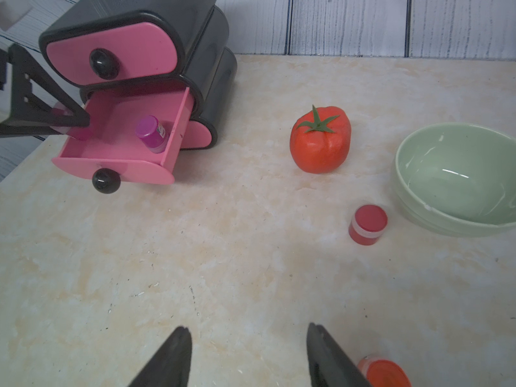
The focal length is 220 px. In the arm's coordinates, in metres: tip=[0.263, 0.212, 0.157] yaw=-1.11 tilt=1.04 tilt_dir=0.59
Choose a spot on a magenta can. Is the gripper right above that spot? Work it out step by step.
Magenta can: pixel (151, 133)
Where the gripper would land: (281, 342)
Offset right in the picture ≈ -0.135 m
Offset up in the picture ≈ 0.202 m
Picture right, in the arm's axes = (cos(yaw), sin(yaw)) = (cos(-1.11), sin(-1.11)) = (0.445, -0.896)
Picture up, in the arm's axes = (-sin(yaw), cos(yaw)) = (0.896, 0.445)
Move = offset right × picture right + offset up × picture up = -0.135 × (0.445, -0.896) + 0.202 × (0.896, 0.445) = (0.121, 0.211) m
Goal = tip + move = (0.263, 0.212) + (0.121, 0.211) = (0.384, 0.423) m
Distance to move = √(0.121² + 0.211²) = 0.243 m
Lined up (within 0.02 m)? 0.243 ≥ 0.02, so no
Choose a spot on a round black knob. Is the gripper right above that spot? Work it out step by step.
Round black knob: pixel (106, 178)
Where the gripper would land: (281, 342)
Offset right in the picture ≈ -0.195 m
Offset up in the picture ≈ 0.158 m
Picture right, in the arm's axes = (cos(yaw), sin(yaw)) = (cos(-1.11), sin(-1.11)) = (0.445, -0.896)
Picture up, in the arm's axes = (-sin(yaw), cos(yaw)) = (0.896, 0.445)
Move = offset right × picture right + offset up × picture up = -0.195 × (0.445, -0.896) + 0.158 × (0.896, 0.445) = (0.055, 0.245) m
Goal = tip + move = (0.263, 0.212) + (0.055, 0.245) = (0.318, 0.457) m
Distance to move = √(0.055² + 0.245²) = 0.251 m
Lined up (within 0.02 m)? 0.251 ≥ 0.02, so no
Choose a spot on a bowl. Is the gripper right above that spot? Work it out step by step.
Bowl: pixel (471, 183)
Where the gripper would land: (281, 342)
Offset right in the picture ≈ 0.213 m
Offset up in the picture ≈ 0.134 m
Picture right, in the arm's axes = (cos(yaw), sin(yaw)) = (cos(-1.11), sin(-1.11)) = (0.445, -0.896)
Picture up, in the arm's axes = (-sin(yaw), cos(yaw)) = (0.896, 0.445)
Move = offset right × picture right + offset up × picture up = 0.213 × (0.445, -0.896) + 0.134 × (0.896, 0.445) = (0.215, -0.131) m
Goal = tip + move = (0.263, 0.212) + (0.215, -0.131) = (0.478, 0.081) m
Distance to move = √(0.215² + (-0.131)²) = 0.252 m
Lined up (within 0.02 m)? 0.252 ≥ 0.02, so no
